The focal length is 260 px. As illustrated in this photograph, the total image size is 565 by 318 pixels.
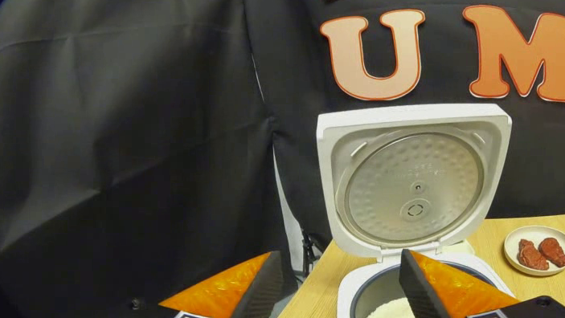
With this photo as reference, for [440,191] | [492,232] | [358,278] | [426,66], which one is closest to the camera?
[440,191]

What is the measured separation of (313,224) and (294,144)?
1.430ft

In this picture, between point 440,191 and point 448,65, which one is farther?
point 448,65

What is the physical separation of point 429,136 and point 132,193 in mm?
624

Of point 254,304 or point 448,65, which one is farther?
point 448,65

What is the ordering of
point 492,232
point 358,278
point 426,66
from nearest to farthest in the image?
point 358,278
point 492,232
point 426,66

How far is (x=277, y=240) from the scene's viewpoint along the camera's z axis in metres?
1.107

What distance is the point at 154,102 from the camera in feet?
1.983

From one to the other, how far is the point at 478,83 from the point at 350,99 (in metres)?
0.429

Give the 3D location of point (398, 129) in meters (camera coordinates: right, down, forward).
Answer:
(0.122, -0.035, 0.250)

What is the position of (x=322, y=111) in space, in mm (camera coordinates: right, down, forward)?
(147, -203, 935)

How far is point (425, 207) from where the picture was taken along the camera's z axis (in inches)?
11.82

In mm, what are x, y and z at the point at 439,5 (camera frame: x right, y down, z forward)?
(417, -508, 506)

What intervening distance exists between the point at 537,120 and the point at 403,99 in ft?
1.365

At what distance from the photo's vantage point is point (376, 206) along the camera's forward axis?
315mm

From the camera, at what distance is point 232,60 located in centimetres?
86.4

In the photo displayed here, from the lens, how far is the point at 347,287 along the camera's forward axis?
0.320 m

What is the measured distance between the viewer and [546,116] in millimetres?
400

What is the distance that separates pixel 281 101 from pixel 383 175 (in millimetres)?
760

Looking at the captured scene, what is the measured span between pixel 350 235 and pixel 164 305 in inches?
12.00

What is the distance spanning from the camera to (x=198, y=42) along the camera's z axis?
0.716 metres

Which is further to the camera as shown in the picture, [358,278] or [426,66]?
[426,66]

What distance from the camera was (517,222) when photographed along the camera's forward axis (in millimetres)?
485
